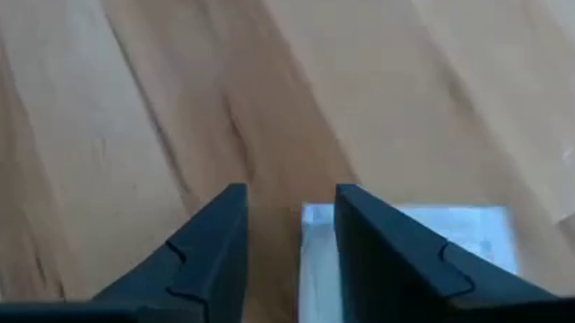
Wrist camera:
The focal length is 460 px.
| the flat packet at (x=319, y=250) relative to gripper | 5mm right, then 13mm down, then 1mm back |
